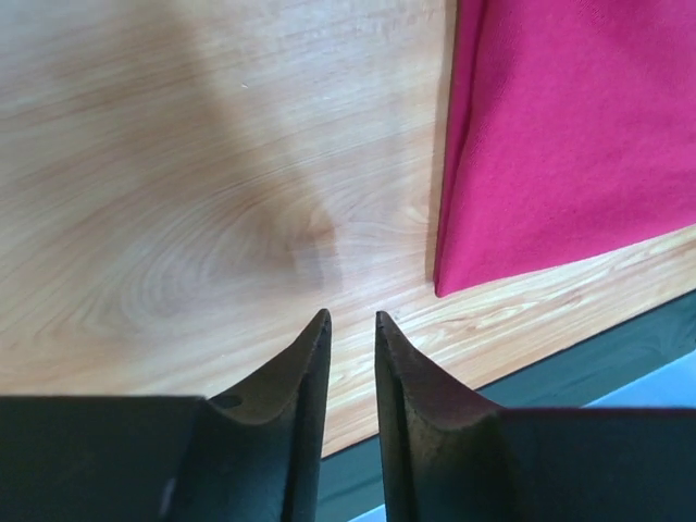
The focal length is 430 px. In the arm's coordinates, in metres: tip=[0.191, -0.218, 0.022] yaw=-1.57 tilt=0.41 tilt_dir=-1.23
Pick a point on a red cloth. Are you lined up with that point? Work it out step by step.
Red cloth: pixel (571, 154)
Where the gripper would land: (334, 287)
Error right in the image ≈ 0.090 m
Error up in the image ≈ 0.042 m
Image right, in the arm's axes = (cos(yaw), sin(yaw)) = (cos(-1.57), sin(-1.57)) = (0.001, -1.000)
Image up, in the arm's axes = (-sin(yaw), cos(yaw)) = (1.000, 0.001)
Move = error right × image right + error up × image up = 0.090 × (0.001, -1.000) + 0.042 × (1.000, 0.001) = (0.042, -0.090) m
New position = tip + move = (0.191, -0.218) + (0.042, -0.090) = (0.233, -0.308) m
Length of the move = √(0.042² + (-0.090)²) = 0.099 m
Lined up (within 0.02 m)? 0.099 ≥ 0.02, so no
